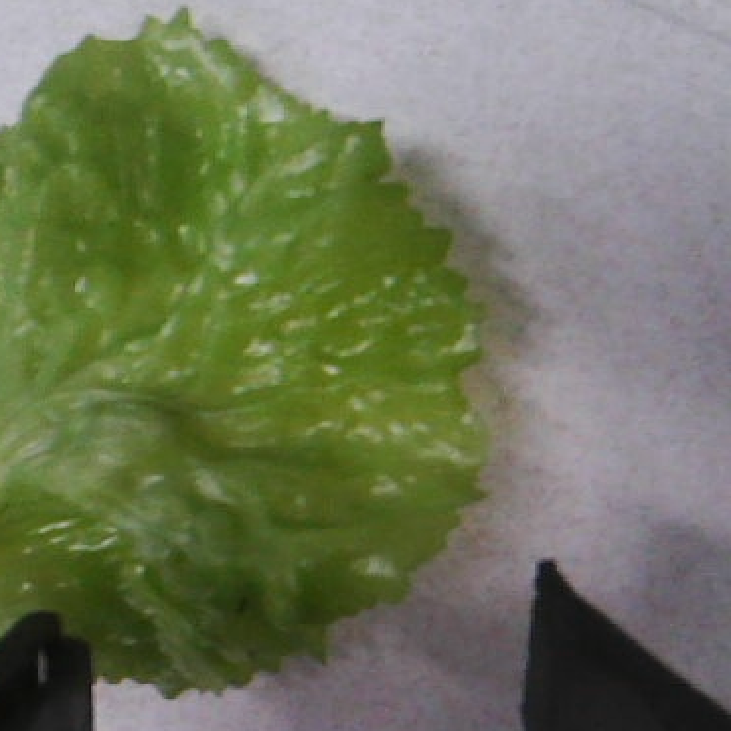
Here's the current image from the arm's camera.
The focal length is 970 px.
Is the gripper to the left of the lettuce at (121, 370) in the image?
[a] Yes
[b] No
[b] No

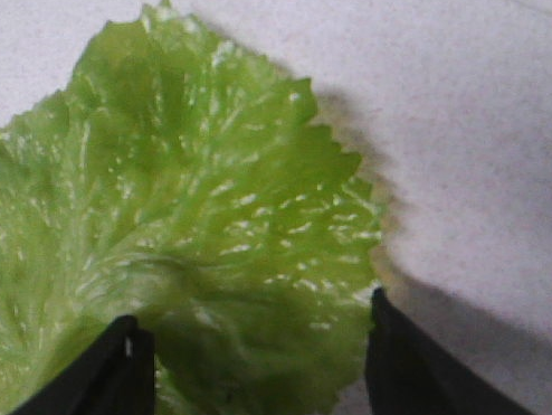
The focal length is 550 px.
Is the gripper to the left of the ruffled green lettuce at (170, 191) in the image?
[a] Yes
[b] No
[b] No

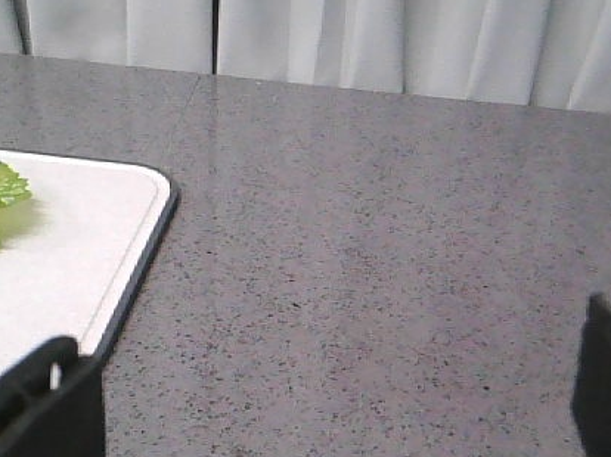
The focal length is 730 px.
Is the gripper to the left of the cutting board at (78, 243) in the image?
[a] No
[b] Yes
[a] No

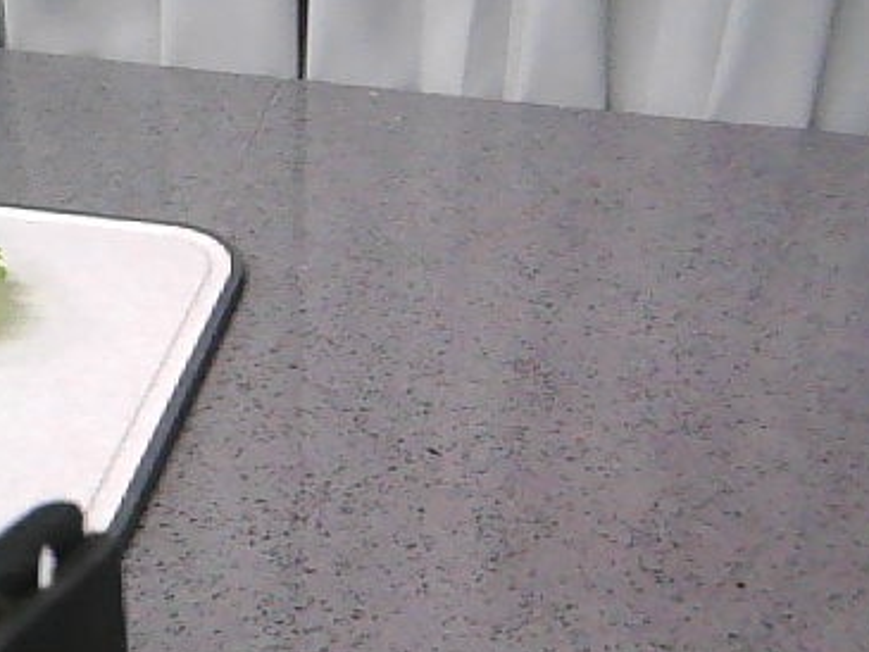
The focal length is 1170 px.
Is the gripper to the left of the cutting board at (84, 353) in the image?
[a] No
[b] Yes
[a] No

